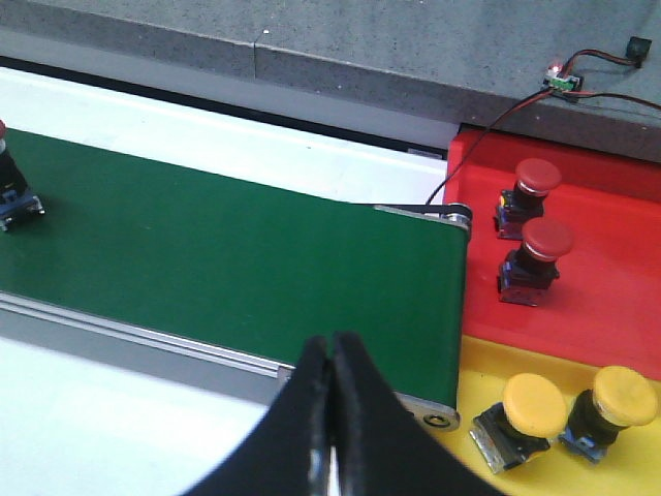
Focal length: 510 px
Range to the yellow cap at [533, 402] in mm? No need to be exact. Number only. 298
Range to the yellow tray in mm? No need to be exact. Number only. 351
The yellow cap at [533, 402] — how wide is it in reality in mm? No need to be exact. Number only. 36
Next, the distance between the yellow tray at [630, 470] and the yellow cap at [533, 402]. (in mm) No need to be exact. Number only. 121
